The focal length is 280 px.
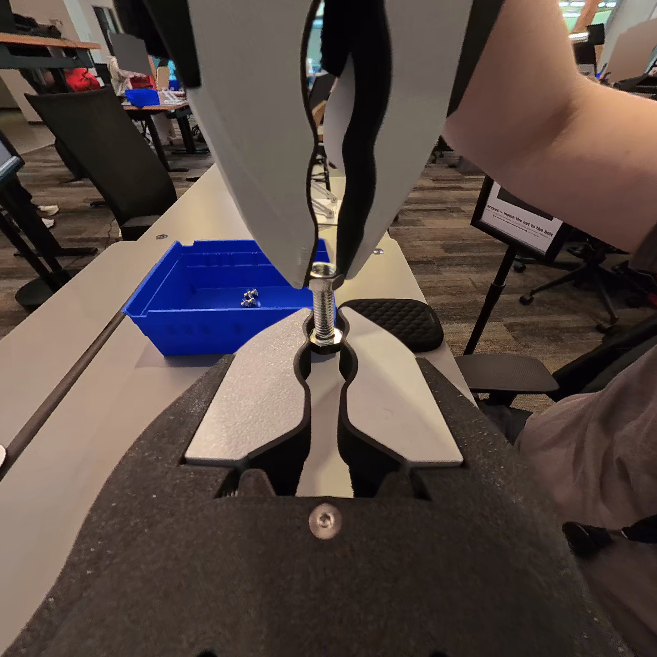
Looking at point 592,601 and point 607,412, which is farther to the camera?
point 607,412

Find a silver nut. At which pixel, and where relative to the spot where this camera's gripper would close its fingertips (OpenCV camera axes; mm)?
(322, 273), offset (-1, -12, -46)

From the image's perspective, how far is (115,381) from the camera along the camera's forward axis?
1.340 feet

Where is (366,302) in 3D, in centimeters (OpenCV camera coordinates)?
(7.1, -4.8, 51.7)

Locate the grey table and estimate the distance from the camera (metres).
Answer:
[71,355], 0.443 metres

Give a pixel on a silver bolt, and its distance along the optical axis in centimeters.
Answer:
(323, 314), 10.6 centimeters

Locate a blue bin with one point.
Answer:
[217, 302]

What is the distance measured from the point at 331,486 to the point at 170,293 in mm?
407

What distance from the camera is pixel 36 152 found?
4440mm

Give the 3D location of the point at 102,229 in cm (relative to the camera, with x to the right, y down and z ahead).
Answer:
(-197.9, -87.2, 241.7)

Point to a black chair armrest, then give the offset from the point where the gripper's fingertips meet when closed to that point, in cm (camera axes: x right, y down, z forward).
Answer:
(506, 373), offset (36.4, 10.0, 41.6)

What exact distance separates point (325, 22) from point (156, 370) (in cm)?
45.7

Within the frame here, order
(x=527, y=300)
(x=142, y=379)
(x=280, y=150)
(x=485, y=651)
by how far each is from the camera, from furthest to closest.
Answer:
1. (x=527, y=300)
2. (x=142, y=379)
3. (x=280, y=150)
4. (x=485, y=651)

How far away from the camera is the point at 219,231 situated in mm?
852

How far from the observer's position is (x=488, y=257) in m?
2.115

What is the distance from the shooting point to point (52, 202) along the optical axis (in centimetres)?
290.7

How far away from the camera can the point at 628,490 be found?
27.9 centimetres

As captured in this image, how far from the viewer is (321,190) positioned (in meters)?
1.018

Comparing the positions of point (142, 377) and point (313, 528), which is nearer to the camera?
point (313, 528)

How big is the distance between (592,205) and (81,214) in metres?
3.720

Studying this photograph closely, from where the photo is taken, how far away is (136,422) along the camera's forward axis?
360 mm

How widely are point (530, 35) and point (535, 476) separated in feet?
1.528
